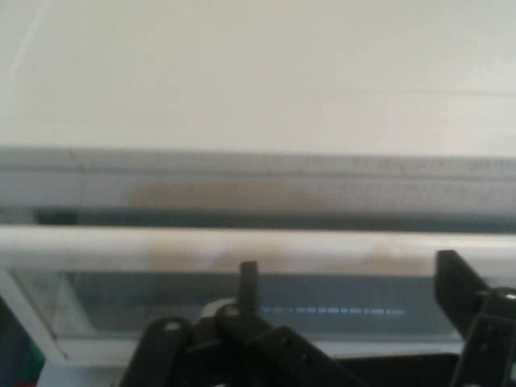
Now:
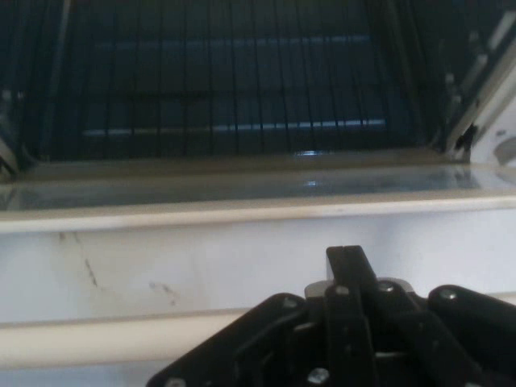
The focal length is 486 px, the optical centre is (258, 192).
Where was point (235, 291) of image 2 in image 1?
out of view
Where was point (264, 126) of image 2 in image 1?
[296, 309]
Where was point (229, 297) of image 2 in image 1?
out of view
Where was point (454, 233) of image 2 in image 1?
out of view
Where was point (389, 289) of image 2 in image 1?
on the gripper
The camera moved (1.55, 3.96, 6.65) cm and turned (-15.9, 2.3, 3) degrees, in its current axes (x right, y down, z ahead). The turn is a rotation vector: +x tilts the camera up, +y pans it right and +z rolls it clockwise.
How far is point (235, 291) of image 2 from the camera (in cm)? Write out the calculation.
Match in image 1: out of view, so can't triangulate
Depth ≈ 41.0 cm
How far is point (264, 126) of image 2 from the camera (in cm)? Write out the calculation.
Match in image 1: (296, 309)
Lens distortion: small
Without the rotation = (296, 309) rotated by (15.9, -2.3, -3) degrees = (278, 170)
Parallax in y = 170 - 126 = 44 px
Pixels from centre = 170 - 192 = -22 px
Depth = (focal length × move down - pixels from centre × move ahead) / parallax = (486 × 3.96 - (-22) × 6.65) / 44 = (1924.56 - (-146.3)) / 44 = 2070.86 / 44 = 47.1 cm
